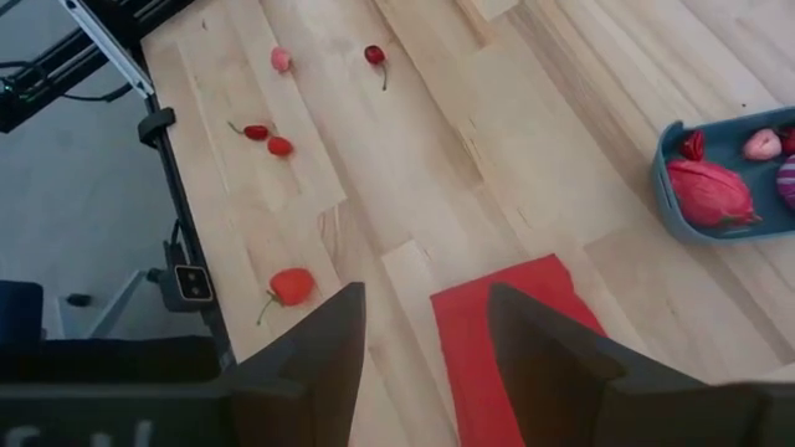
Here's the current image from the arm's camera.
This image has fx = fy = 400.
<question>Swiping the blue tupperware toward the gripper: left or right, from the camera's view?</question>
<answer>Left</answer>
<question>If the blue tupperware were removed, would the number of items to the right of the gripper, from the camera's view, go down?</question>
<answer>Yes</answer>
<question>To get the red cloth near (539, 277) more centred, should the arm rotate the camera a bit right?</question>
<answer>Yes</answer>
